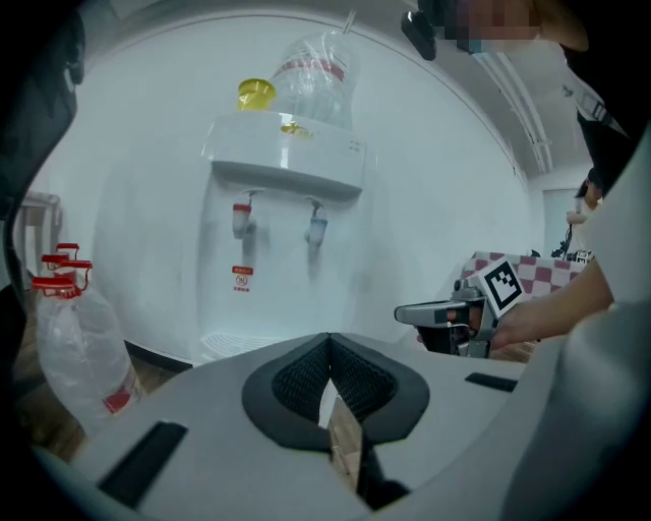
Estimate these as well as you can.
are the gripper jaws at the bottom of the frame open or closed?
They're slightly open, with a gap between them.

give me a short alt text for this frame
Gripper camera view of a white water dispenser

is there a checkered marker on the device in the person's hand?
yes, a black and white one

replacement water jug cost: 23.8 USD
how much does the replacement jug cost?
The replacement jug costs 23.8 USD.

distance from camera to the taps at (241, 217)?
18.1 cm

